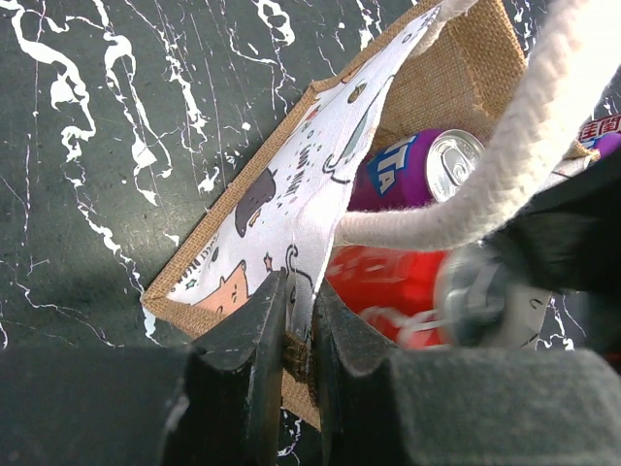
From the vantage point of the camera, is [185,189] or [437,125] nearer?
[437,125]

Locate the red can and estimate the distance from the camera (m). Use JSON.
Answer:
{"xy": [388, 282], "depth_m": 0.152}

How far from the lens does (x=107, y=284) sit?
0.249 meters

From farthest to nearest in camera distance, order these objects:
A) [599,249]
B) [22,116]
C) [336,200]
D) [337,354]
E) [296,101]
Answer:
[296,101] → [22,116] → [599,249] → [336,200] → [337,354]

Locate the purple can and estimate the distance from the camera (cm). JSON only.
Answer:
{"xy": [408, 170], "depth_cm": 22.3}

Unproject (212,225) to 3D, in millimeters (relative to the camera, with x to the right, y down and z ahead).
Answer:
(-65, -7, 272)

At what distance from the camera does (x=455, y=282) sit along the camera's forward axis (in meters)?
0.141

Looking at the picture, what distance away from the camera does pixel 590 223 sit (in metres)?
0.150

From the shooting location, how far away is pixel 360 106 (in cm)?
15.6

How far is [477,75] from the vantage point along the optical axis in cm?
20.9

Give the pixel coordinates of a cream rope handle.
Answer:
(505, 184)

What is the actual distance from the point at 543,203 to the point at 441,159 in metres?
0.075

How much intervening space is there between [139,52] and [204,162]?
0.088 metres

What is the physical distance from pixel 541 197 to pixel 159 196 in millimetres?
228

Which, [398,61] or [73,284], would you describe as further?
[73,284]

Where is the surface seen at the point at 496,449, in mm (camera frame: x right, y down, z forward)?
(15, 16, 28)

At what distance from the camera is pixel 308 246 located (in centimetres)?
13.2

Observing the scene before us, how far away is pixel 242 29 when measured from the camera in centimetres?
30.0

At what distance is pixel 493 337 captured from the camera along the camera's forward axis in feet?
0.473

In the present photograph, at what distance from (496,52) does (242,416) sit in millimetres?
215
